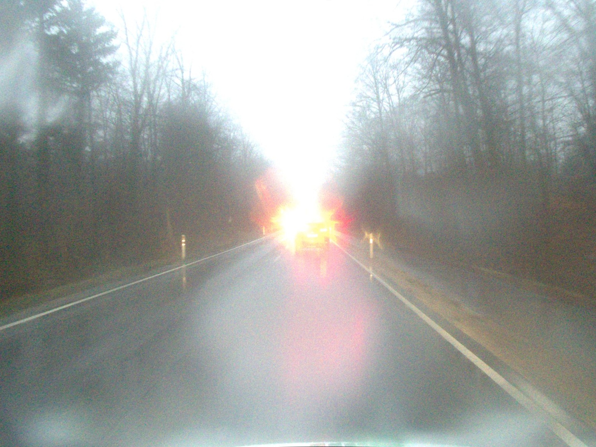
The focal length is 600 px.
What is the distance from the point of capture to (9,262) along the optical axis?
20.1 metres

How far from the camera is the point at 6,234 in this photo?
2394cm

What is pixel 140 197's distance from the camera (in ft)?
144

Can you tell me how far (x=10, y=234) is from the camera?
24.6 meters

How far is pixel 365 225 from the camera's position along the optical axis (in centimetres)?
2699

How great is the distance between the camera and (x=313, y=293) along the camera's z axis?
29306mm

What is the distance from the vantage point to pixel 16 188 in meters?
24.6

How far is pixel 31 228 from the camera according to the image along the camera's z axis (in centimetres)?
2516

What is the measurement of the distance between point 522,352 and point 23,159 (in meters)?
22.5

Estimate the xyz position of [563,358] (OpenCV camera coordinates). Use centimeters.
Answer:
(322, 157, 718)

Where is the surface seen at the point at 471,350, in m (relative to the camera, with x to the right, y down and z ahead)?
(2.11, 1.48, 7.25)

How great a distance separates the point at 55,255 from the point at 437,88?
22466 mm

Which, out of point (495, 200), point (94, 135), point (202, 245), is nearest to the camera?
point (202, 245)

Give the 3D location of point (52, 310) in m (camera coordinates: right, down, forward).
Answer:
(-4.46, 1.50, 11.18)

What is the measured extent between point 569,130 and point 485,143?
18861mm

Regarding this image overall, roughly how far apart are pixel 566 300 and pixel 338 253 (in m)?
16.8

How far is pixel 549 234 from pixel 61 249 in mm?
20943

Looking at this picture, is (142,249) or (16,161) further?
(142,249)

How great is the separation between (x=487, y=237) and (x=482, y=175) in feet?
21.7

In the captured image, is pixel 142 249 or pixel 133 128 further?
pixel 133 128

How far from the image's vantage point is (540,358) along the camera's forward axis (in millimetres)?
7031

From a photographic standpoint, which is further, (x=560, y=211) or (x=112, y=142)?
(x=112, y=142)

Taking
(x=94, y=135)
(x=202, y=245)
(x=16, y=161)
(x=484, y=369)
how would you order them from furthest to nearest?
1. (x=94, y=135)
2. (x=202, y=245)
3. (x=16, y=161)
4. (x=484, y=369)
